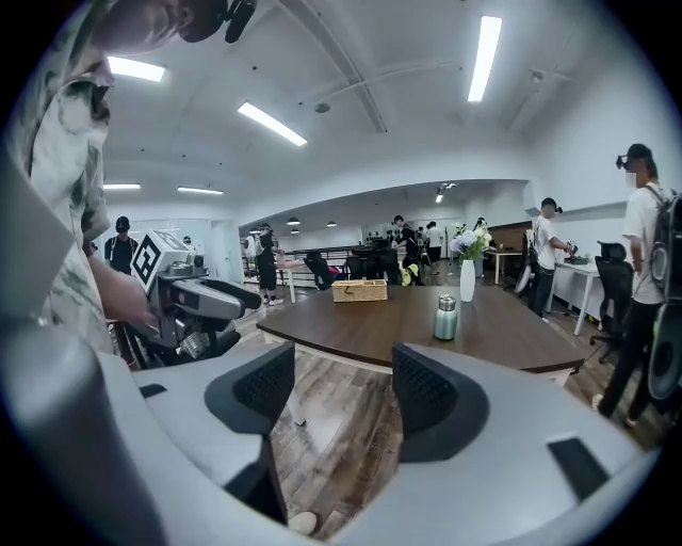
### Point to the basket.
(359, 291)

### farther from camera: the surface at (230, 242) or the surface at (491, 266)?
surface at (230, 242)

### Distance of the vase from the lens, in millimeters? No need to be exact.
680

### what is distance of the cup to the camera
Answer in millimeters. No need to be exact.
438

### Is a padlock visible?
Nope.

